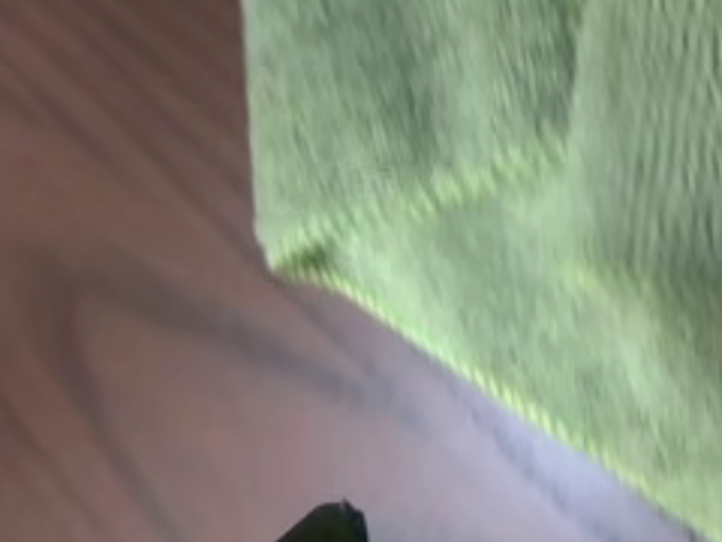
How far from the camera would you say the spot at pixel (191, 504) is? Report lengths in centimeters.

23.3 centimeters

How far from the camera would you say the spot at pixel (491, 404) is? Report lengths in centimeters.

17.5 centimeters

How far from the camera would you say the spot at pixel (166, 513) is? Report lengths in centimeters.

23.9 centimeters

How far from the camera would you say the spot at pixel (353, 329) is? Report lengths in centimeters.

19.2 centimeters

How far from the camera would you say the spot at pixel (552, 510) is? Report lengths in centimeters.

17.1 centimeters

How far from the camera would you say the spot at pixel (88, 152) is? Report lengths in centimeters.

23.1 centimeters

